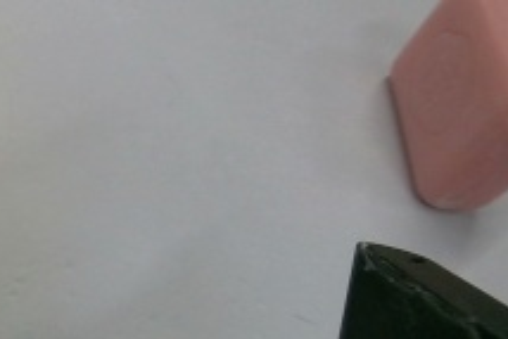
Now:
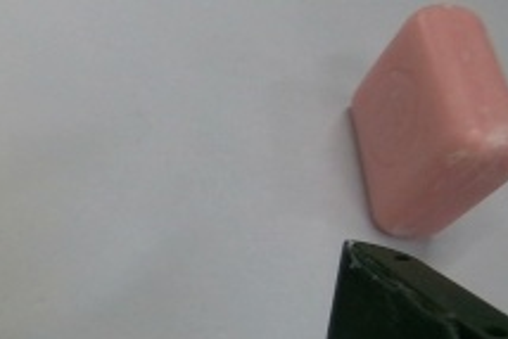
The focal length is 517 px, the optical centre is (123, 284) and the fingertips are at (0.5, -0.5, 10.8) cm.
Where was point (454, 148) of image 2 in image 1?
out of view
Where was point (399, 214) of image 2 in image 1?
[446, 185]
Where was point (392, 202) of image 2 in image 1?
[438, 172]
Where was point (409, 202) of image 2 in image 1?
[457, 172]
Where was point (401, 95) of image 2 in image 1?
[451, 58]
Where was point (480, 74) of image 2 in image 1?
out of view
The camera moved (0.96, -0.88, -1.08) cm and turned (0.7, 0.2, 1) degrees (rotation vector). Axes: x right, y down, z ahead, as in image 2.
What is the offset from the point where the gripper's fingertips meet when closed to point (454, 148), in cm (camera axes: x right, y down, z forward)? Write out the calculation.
In image 1: out of view, so can't triangulate
Depth ≈ 16.6 cm
Right of the camera = (x - centre x) × depth / focal length = (454 - 123) × 16.6 / 517 = 10.6 cm
Down from the camera = (y - centre y) × depth / focal length = (148 - 284) × 16.6 / 517 = -4.4 cm
From the fingertips = (right, down, depth) - fingertips = (10.6, -4.4, 16.6) - (0.5, -0.5, 10.8) = (10.1, -3.9, 5.8) cm
Is that point where the fingertips would close? no
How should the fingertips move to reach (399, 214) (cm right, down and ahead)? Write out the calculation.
In image 1: (446, 185)
Lens distortion: small
Without the rotation = (446, 185) rotated by (-0.7, -0.2, -1) degrees = (441, 186)
Shift in x = 441 - 399 = 42 px
Pixels from centre = 441 - 123 = 318 px
Depth = (focal length × move right - pixels from centre × move ahead) / shift = (517 × 0.96 - 318 × (-1.08)) / 42 = (496.32 - (-343.44)) / 42 = 839.76 / 42 = 20.0 cm
Right of the camera ≈ 10.8 cm
Down from the camera ≈ -2.8 cm
From the fingertips = (right, down, depth) - fingertips = (10.8, -2.8, 20.0) - (0.5, -0.5, 10.8) = (10.3, -2.3, 9.2) cm
Is that point where the fingertips would close? no
